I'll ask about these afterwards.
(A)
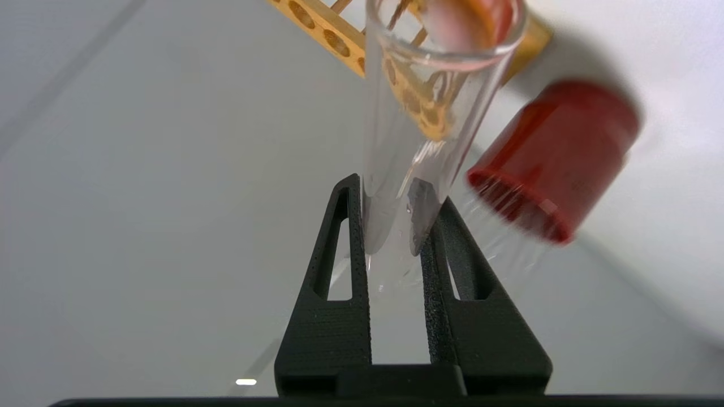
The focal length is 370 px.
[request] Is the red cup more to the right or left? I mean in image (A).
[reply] right
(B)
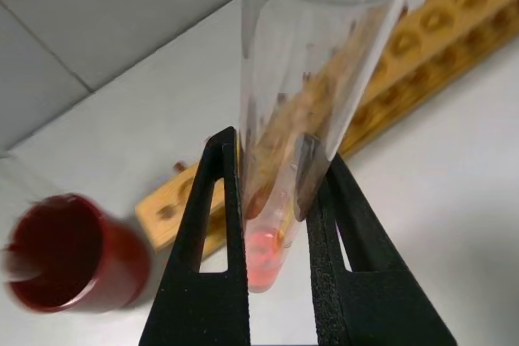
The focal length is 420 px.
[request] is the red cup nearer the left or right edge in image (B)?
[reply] left
